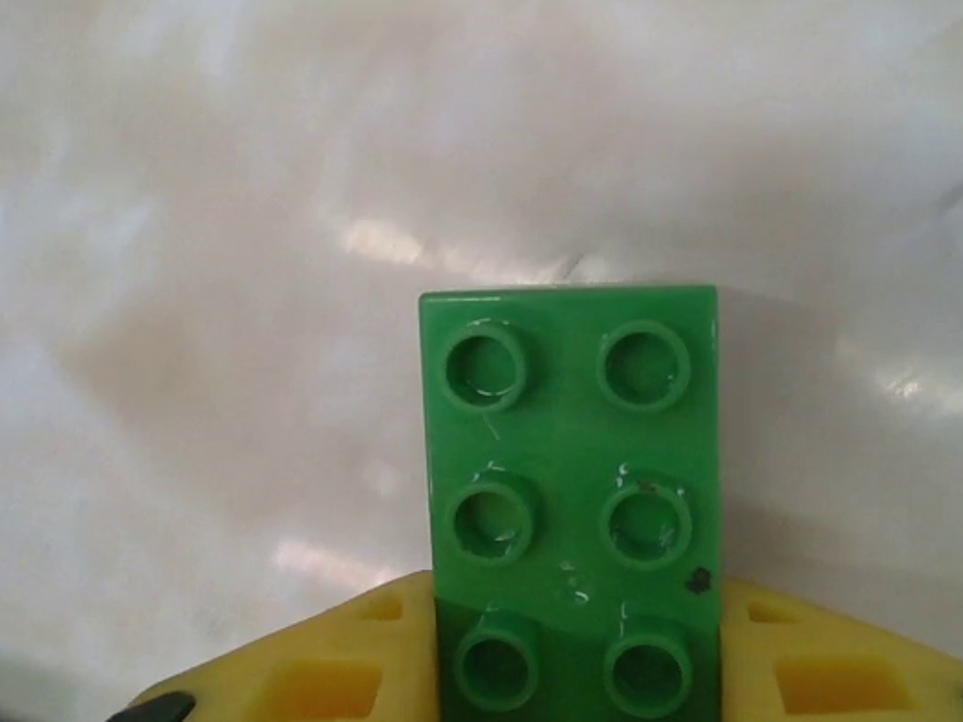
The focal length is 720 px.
What left/right and up/down correction puts the green brick near column 570, row 503 dead ahead of the jaws?
Answer: 1mm to the right and 25mm up
